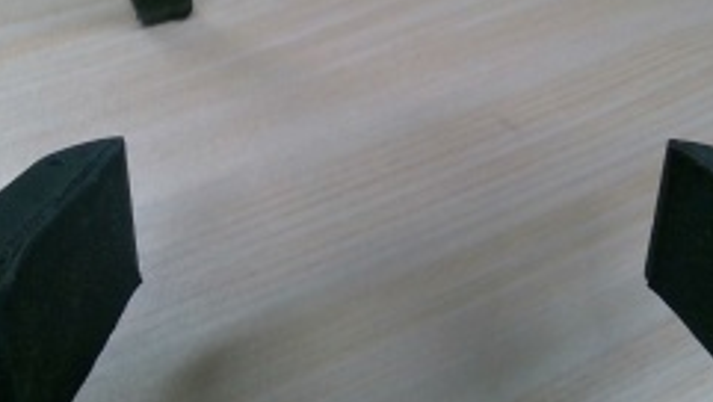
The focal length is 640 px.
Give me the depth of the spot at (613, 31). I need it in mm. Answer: 199mm
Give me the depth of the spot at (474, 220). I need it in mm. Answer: 161mm
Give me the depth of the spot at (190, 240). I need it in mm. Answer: 151mm
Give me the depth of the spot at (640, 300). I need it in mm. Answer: 155mm
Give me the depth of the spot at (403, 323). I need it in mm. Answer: 147mm
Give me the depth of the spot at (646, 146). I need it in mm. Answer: 178mm
